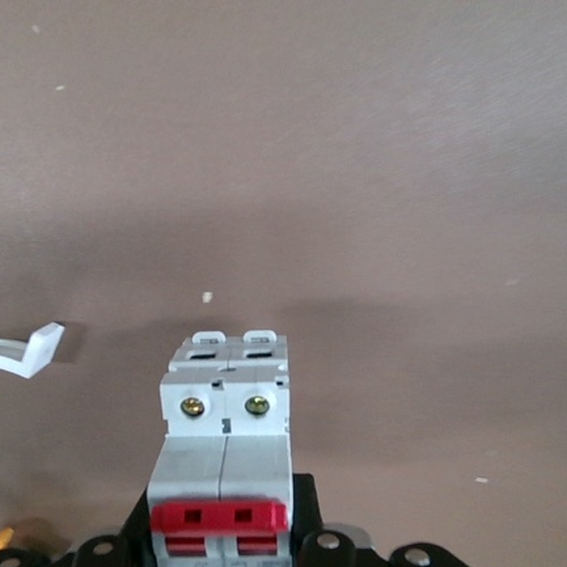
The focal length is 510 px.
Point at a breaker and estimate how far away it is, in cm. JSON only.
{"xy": [221, 481], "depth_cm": 12.5}
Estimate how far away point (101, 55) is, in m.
0.20
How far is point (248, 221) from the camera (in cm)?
21.7
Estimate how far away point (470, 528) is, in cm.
25.1
